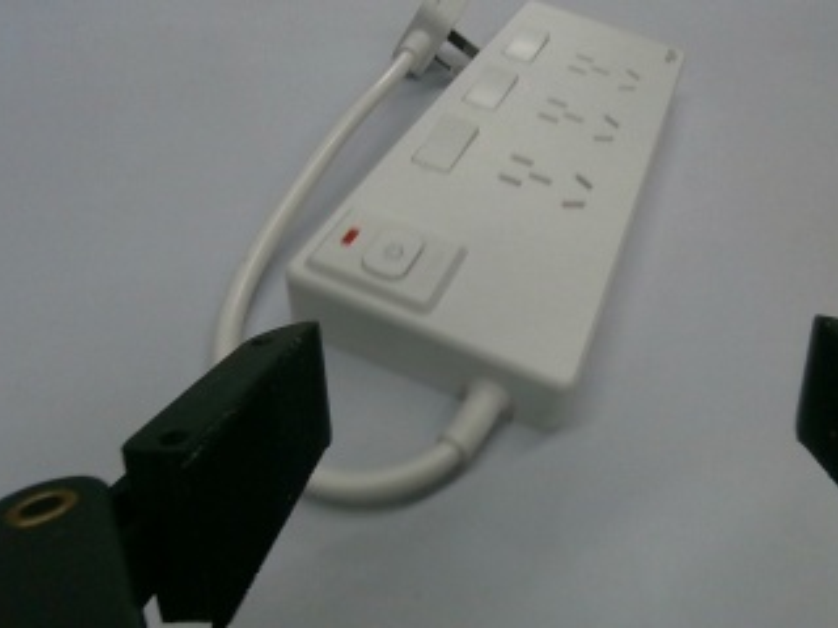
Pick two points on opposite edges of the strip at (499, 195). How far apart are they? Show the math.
Actual size ≈ 8.3 cm
Endpoints: (390, 152), (621, 244)
Size in pixels = sqrt((621 - 390)^2 + (244 - 152)^2) = 249 px
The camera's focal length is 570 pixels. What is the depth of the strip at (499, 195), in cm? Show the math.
Depth = focal length * actual size / size in pixels = 570 * 8.3 / 249 = 19.0 cm
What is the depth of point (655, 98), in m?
0.245
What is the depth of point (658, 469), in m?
0.164
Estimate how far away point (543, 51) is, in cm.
25.4
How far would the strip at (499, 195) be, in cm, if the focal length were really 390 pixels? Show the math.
Depth = focal length * actual size / size in pixels = 390 * 8.3 / 249 = 13.0 cm
